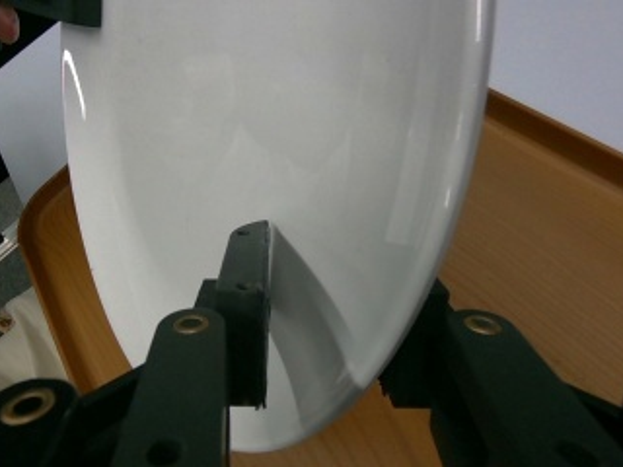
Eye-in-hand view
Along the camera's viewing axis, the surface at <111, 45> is 0.180 metres out.
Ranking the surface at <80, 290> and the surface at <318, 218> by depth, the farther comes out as the surface at <80, 290>.
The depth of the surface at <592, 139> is 0.199 metres.
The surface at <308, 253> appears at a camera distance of 0.091 metres.
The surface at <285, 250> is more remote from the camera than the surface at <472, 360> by 0.032 metres.
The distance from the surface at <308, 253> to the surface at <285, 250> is 0.008 metres.
